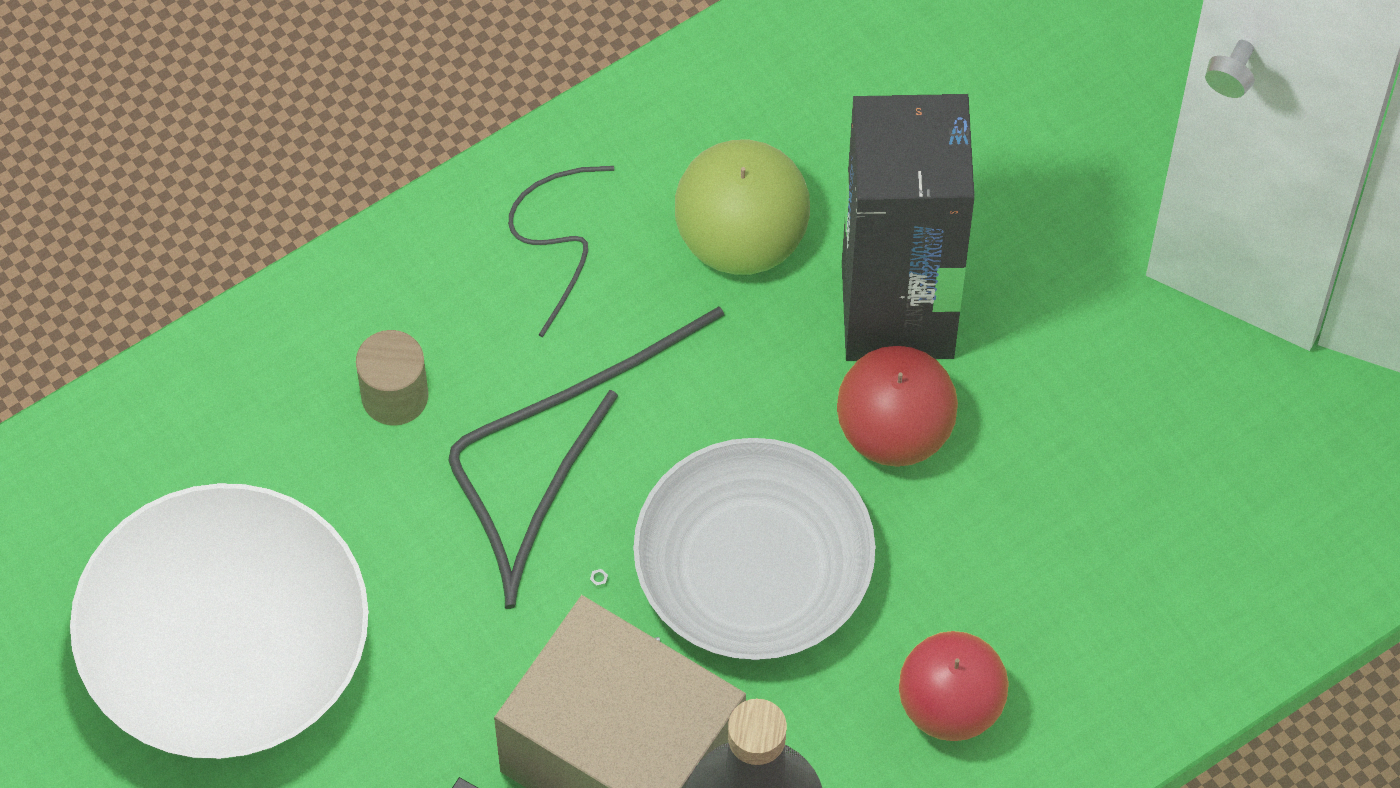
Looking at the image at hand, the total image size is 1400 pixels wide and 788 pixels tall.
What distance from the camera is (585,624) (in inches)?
96.40

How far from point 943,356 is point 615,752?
1.189 feet

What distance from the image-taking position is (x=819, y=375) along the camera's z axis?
2617 millimetres

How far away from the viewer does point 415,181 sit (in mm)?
2675

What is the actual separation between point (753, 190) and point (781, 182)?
1.9 cm

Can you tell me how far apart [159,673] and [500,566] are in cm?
21.2

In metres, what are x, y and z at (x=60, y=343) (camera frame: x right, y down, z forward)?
(-0.537, -0.042, 3.580)

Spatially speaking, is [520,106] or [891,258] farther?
[520,106]

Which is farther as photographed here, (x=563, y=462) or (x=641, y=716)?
(x=563, y=462)

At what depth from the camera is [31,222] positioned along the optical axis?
3.630 meters

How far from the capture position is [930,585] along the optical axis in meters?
2.556

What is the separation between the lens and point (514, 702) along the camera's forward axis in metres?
2.428

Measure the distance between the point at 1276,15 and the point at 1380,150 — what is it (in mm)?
126

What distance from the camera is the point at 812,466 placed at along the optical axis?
2562mm

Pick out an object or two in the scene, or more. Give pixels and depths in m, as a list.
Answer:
- bowl [219, 621]: 2.541 m
- box [906, 222]: 2.459 m

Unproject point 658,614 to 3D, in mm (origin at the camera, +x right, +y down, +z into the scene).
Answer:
(-24, 130, 2514)

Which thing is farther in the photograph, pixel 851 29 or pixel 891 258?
pixel 851 29

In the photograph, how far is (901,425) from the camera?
2537mm
